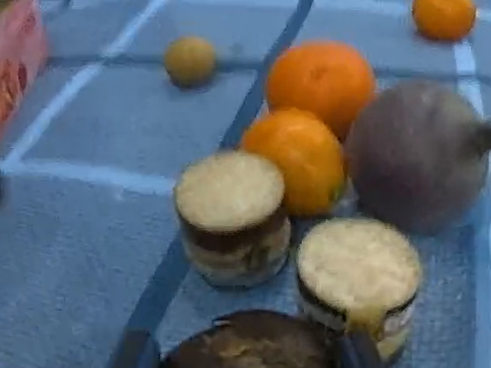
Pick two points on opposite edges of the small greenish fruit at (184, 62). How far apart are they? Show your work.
True size ≈ 2.8 cm
Opposite edges: (164, 62), (217, 62)
Size in pixels = 217 − 164 = 53 px
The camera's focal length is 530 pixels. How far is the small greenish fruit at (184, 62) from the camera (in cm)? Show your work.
Distance from the camera = focal length × true size / size in pixels = 530 × 2.8 / 53 = 28.0 cm
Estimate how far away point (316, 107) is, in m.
0.20
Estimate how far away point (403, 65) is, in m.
0.27
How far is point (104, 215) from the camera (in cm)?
19.9
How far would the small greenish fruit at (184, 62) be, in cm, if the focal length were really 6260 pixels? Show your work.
Distance from the camera = focal length × true size / size in pixels = 6260 × 2.8 / 53 = 330.7 cm
